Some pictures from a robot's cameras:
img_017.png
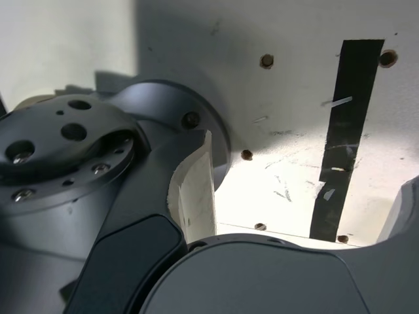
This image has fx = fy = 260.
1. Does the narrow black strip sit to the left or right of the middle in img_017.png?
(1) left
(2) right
(2) right
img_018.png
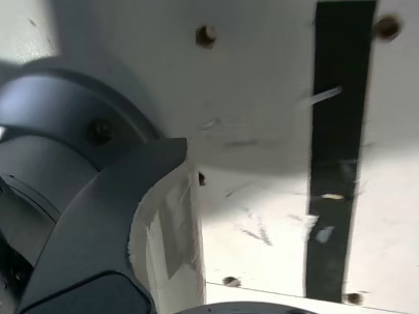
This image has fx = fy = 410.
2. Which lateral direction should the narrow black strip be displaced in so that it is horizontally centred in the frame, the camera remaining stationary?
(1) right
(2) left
(2) left
